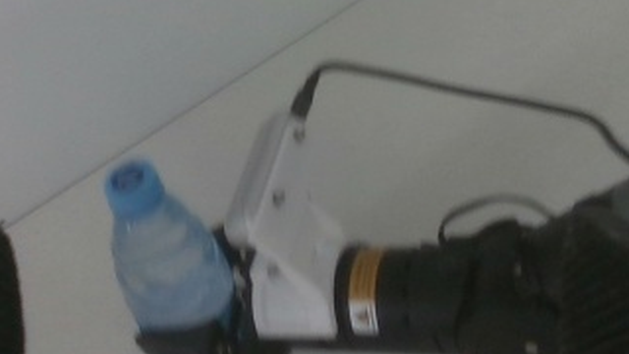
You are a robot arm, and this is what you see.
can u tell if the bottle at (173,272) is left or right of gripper left
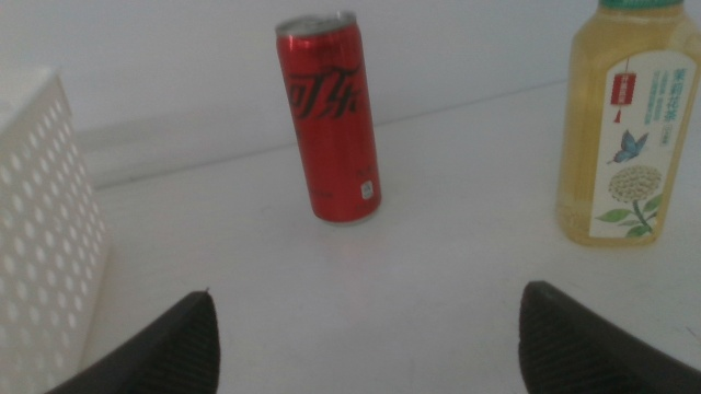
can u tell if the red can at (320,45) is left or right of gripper left
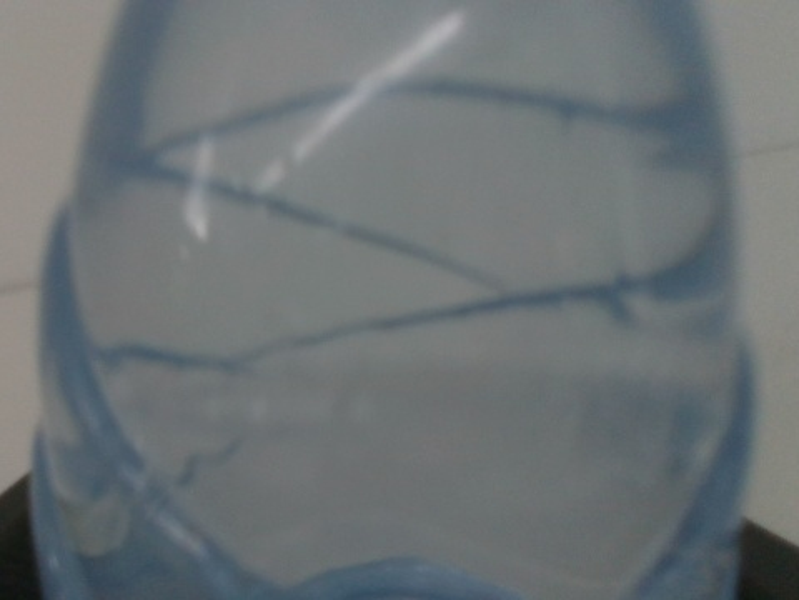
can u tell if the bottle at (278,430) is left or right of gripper left
